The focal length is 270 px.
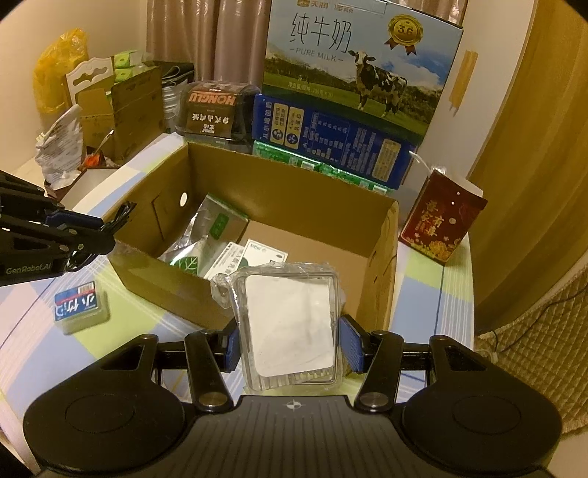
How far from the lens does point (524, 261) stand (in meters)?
0.606

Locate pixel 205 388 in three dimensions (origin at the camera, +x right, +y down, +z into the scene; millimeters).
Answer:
(-22, 34, 61)

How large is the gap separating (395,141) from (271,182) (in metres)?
0.203

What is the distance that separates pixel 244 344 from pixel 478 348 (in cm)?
91.2

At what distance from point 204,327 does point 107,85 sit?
4.752 ft

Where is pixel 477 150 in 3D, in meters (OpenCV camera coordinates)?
(0.431, -0.242, 0.503)

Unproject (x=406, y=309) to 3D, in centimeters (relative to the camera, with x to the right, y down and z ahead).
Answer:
(17.8, 8.6, 40.2)

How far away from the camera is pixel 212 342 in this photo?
0.318 ft

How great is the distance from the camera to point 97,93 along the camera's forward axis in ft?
2.620

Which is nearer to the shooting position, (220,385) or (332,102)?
(220,385)

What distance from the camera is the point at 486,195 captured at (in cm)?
54.4

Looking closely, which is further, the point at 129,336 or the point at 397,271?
the point at 397,271

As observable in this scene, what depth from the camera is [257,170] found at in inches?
15.59

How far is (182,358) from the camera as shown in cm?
8.5

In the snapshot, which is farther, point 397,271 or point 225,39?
point 225,39

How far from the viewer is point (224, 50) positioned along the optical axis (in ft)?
4.021

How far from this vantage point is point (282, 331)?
13.3 cm

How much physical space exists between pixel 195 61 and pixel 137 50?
0.393 metres

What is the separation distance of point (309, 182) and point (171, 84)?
133.7 cm

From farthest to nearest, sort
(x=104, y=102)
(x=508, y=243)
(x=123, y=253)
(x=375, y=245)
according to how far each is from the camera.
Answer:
(x=104, y=102) → (x=508, y=243) → (x=375, y=245) → (x=123, y=253)

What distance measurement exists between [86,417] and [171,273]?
0.749ft

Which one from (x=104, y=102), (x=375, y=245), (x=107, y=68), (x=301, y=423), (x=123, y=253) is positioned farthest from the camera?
(x=107, y=68)

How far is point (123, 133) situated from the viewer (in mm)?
1003
